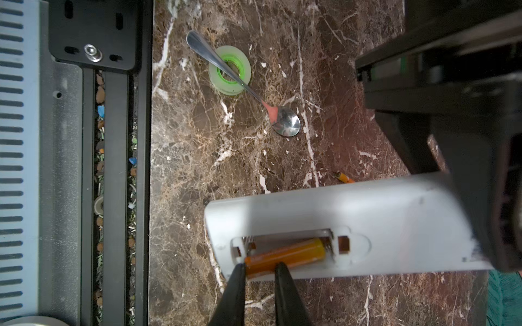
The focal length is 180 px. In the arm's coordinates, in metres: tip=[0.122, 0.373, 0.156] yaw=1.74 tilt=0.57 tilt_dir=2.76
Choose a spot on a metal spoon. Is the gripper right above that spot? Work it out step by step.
Metal spoon: at (283, 118)
Going straight down, the gripper lands at: (256, 273)
Offset right in the picture ≈ 0.074 m
Offset up in the picture ≈ 0.110 m
Picture right, in the arm's axes = (cos(yaw), sin(yaw)) = (cos(1.74), sin(1.74)) = (-0.168, 0.986)
Picture up, in the arm's axes = (-sin(yaw), cos(yaw)) = (-0.986, -0.168)
Move = offset right · picture right + offset up · picture up = 0.074 · (-0.168, 0.986) + 0.110 · (-0.986, -0.168) = (-0.121, 0.054) m
Target = tip + move = (0.122, 0.373) + (-0.121, 0.054) = (0.001, 0.427) m
Distance to move = √((-0.121)² + 0.054²) = 0.133 m
Lined up (within 0.02 m)? 0.133 ≥ 0.02, so no
